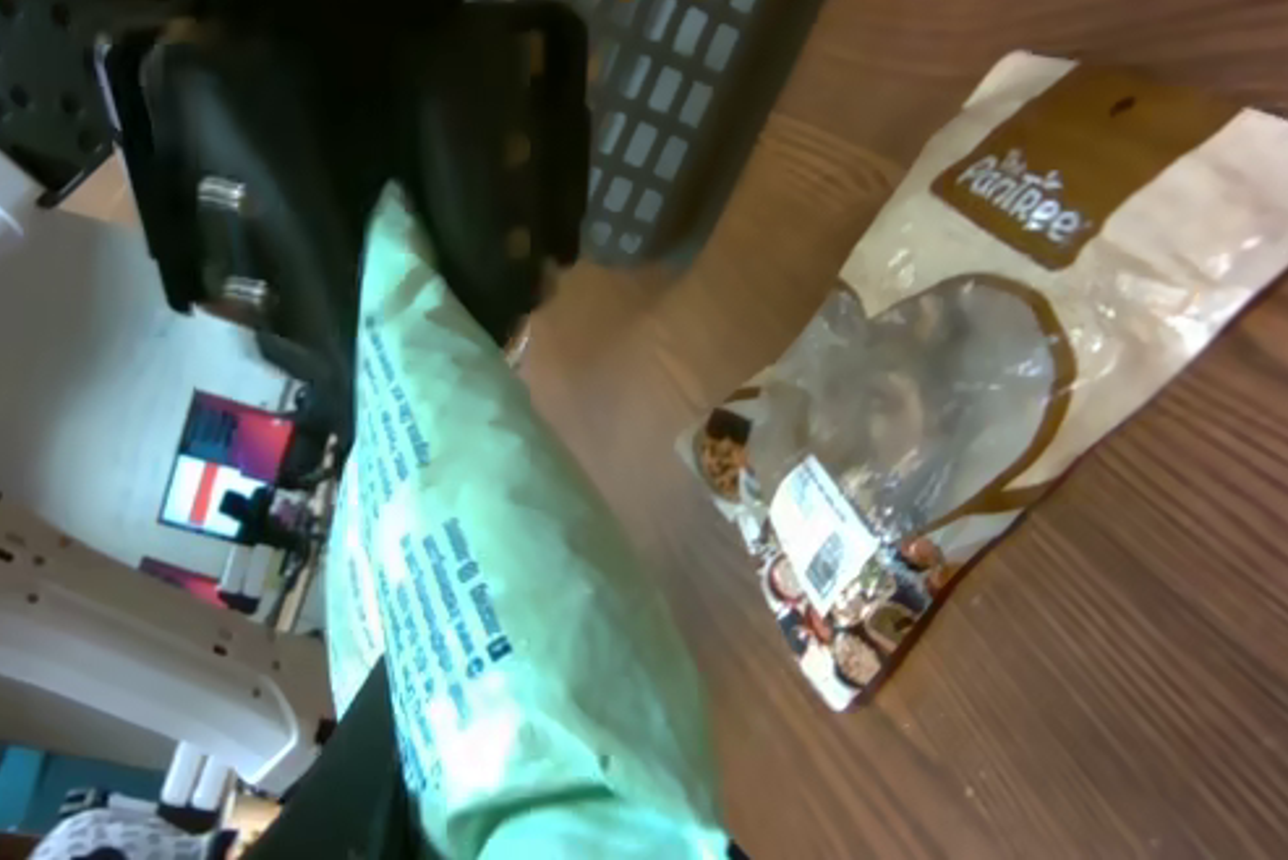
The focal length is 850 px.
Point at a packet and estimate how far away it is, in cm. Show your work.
Pixel: (1109, 205)
Endpoints: (755, 556), (1211, 99)
Size in the image = √((1211 − 755)² + (556 − 99)²) = 646 px
Actual size ≈ 21.4 cm
Depth = focal length × actual size ÷ size in the image = 850 × 21.4 ÷ 646 = 28.2 cm
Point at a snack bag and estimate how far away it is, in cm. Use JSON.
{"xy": [492, 589], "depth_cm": 6.9}
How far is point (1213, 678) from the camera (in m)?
0.21
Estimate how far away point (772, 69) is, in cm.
53.4
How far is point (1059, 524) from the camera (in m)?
0.26
